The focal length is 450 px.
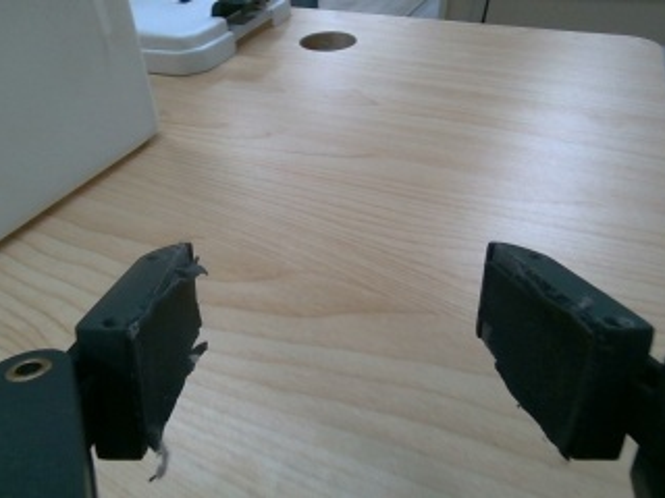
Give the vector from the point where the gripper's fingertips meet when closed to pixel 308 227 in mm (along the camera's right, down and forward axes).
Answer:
(-13, -16, 95)

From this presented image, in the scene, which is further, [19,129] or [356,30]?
[356,30]

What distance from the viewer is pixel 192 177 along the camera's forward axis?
0.241 meters

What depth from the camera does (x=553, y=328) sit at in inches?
3.04

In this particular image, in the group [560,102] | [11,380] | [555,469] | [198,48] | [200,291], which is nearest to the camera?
[11,380]

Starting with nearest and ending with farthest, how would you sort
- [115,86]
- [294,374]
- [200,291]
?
[294,374] → [200,291] → [115,86]

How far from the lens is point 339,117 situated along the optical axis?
0.942ft

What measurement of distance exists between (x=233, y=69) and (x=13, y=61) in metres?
0.192

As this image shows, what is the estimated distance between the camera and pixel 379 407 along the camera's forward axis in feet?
0.469

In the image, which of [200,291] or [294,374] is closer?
[294,374]

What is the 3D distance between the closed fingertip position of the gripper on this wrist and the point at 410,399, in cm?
5.8

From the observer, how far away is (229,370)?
0.501 ft

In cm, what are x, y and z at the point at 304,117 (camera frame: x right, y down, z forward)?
(-1.8, -8.4, 28.8)

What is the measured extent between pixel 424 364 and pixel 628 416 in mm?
85

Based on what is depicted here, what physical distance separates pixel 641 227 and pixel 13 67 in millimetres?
276

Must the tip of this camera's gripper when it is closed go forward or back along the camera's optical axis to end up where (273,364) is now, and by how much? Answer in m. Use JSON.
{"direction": "forward", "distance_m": 0.042}

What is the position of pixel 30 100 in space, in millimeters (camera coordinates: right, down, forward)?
(-133, -65, 189)

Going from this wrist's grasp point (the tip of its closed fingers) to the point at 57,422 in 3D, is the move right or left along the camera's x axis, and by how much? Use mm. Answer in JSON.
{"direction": "left", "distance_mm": 35}

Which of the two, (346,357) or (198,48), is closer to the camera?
(346,357)

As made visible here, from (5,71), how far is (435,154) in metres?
0.206

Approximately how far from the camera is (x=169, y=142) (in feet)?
0.881

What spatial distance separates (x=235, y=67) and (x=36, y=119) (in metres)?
0.188

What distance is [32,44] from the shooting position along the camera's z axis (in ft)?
0.596

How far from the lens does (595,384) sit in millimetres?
70

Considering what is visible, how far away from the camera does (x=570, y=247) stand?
0.196m

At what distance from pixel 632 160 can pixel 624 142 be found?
1.8 centimetres

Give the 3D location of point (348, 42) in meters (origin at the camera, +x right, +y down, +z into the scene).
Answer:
(0.013, -0.177, 0.386)
